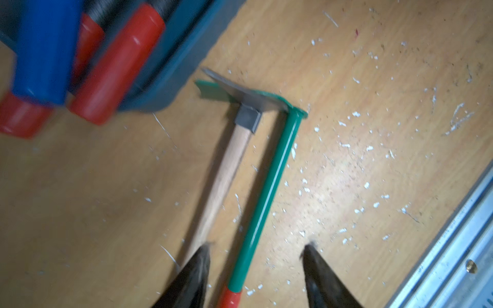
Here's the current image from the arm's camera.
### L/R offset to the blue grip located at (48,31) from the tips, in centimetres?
13.9 centimetres to the left

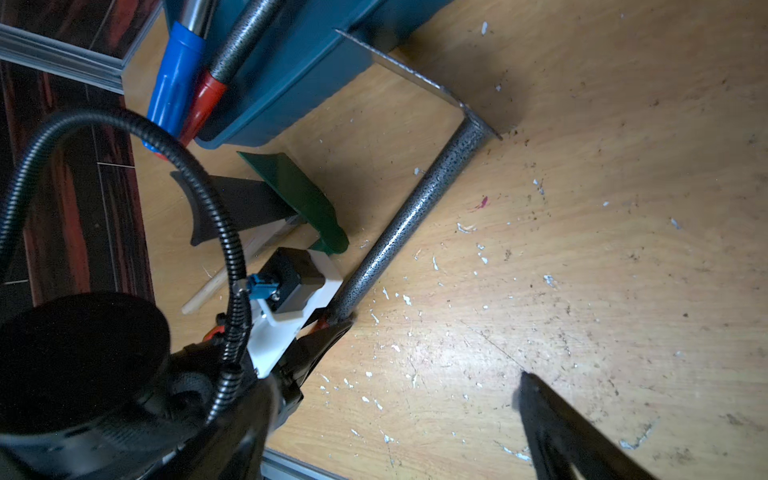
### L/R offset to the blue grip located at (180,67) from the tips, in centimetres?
19.1 centimetres to the left

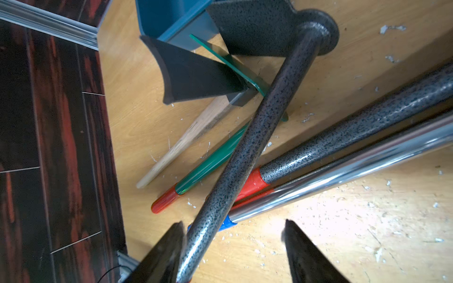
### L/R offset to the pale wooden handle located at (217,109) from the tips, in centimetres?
1.8 centimetres to the left

